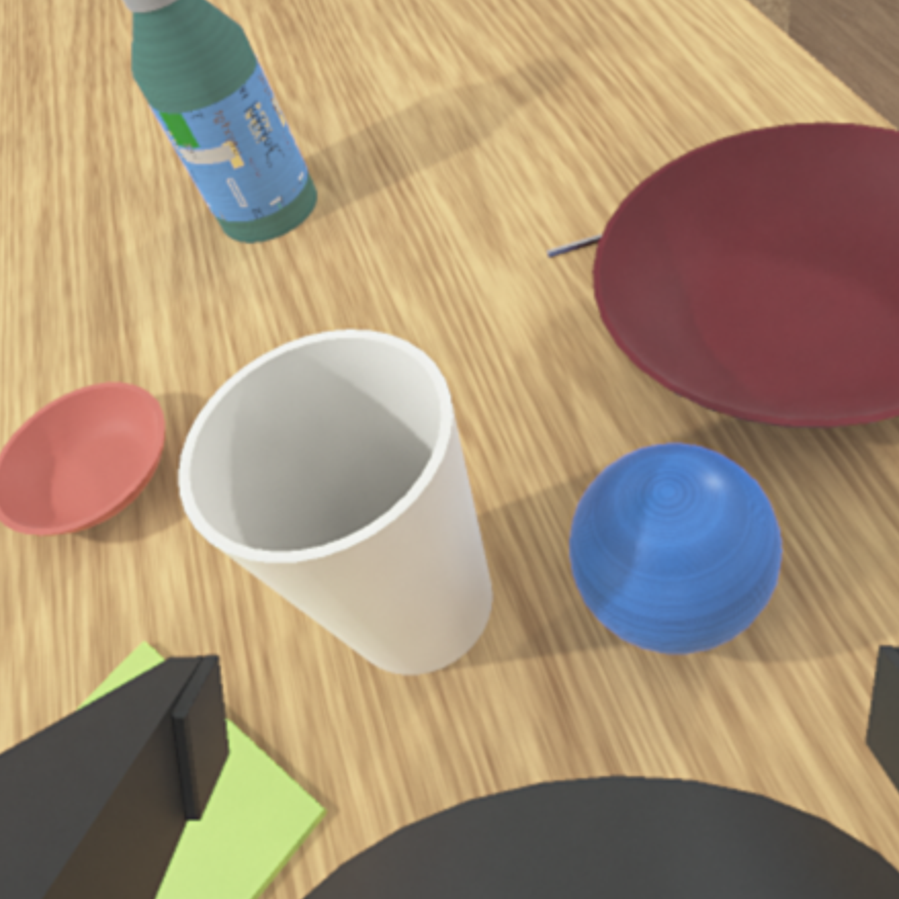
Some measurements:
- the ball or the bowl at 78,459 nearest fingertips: the ball
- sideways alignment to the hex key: right 3.2 centimetres
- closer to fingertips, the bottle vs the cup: the cup
